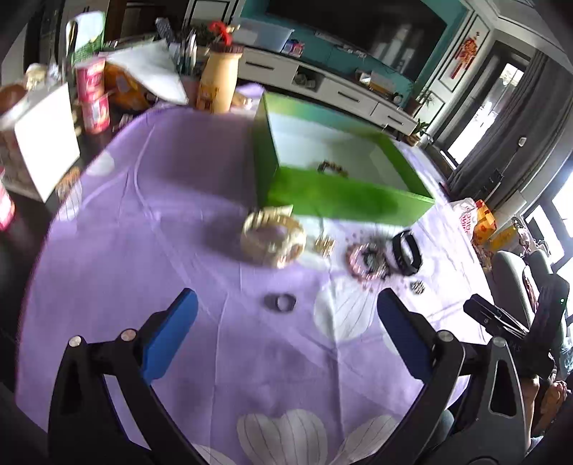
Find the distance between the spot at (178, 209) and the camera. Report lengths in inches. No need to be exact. About 9 inches.
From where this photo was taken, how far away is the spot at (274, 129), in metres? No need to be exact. About 0.38 metres from the camera.
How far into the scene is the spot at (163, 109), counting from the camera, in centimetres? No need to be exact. Roughly 32 centimetres.
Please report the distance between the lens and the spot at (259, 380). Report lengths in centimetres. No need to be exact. 15 centimetres, roughly.
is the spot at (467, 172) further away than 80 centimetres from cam Yes.
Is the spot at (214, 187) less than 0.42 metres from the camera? Yes.
